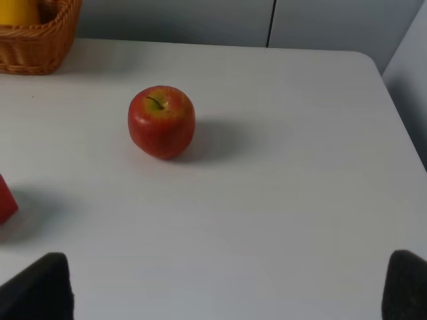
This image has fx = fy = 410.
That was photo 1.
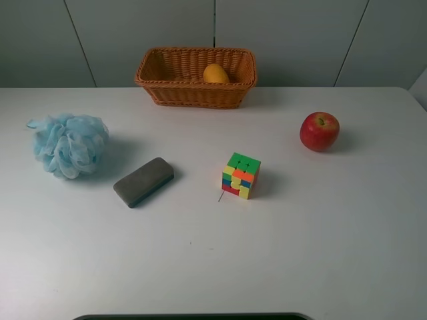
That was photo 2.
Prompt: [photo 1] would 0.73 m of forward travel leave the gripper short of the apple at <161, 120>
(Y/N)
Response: N.

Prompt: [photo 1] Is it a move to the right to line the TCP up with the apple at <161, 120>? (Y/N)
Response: N.

